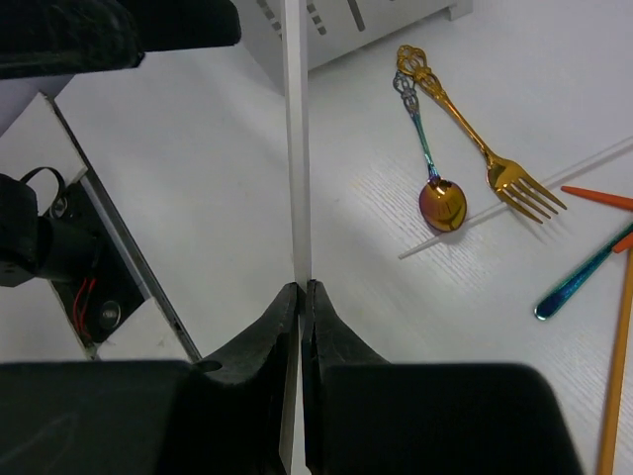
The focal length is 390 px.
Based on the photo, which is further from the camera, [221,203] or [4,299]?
[4,299]

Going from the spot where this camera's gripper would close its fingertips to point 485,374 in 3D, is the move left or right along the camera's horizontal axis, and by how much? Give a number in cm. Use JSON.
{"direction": "right", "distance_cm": 1.9}

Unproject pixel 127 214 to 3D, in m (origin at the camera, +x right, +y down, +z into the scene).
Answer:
(-0.216, -0.029, 0.439)

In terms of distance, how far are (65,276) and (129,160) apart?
5.87 inches

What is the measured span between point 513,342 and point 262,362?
250mm

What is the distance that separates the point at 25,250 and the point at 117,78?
0.281 metres

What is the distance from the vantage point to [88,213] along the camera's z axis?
1.500 ft

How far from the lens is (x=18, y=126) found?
0.557 m

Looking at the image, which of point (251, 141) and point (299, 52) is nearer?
point (299, 52)

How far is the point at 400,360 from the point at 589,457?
0.420ft

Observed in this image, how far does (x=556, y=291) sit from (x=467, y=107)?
0.528ft

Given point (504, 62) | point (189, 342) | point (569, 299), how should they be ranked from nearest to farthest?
1. point (569, 299)
2. point (504, 62)
3. point (189, 342)

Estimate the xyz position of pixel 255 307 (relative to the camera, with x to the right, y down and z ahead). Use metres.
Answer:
(-0.057, 0.060, 0.352)

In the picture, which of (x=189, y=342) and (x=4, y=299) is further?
(x=4, y=299)

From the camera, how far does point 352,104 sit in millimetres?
364

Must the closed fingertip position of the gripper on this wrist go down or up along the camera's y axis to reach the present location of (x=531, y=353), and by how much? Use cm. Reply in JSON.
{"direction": "down", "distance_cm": 5.8}

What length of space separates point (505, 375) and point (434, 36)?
0.381 meters

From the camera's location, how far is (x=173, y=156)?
0.435 m

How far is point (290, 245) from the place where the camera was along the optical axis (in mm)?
355

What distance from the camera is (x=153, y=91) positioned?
474 mm

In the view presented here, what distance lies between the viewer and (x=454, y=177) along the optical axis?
0.313 metres

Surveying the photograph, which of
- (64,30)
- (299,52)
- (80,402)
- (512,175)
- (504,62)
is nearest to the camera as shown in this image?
(80,402)

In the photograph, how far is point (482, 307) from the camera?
0.283 m

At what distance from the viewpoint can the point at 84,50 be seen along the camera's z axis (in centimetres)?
9.2

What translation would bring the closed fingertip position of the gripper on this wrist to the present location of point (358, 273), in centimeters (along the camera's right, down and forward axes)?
(3.8, 0.8, 17.5)

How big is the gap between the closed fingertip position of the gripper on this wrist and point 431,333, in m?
0.176

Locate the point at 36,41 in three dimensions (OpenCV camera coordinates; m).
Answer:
(-0.067, -0.047, 0.092)
